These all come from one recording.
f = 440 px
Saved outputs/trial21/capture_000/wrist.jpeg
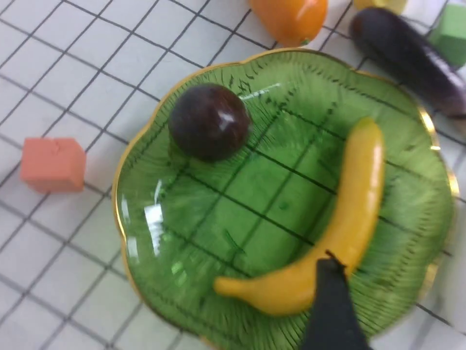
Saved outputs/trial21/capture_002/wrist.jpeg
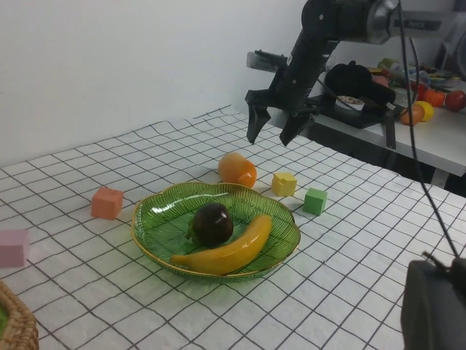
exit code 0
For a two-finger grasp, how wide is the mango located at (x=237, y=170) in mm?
76 mm
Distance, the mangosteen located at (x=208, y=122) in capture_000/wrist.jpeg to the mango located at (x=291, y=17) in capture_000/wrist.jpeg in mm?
117 mm
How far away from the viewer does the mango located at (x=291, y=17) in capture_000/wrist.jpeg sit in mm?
349 mm
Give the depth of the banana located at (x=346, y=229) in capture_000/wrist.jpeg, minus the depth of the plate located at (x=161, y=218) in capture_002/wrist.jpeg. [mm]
-408 mm
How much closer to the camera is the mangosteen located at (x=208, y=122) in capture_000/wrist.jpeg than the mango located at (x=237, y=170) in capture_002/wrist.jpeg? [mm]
517 mm
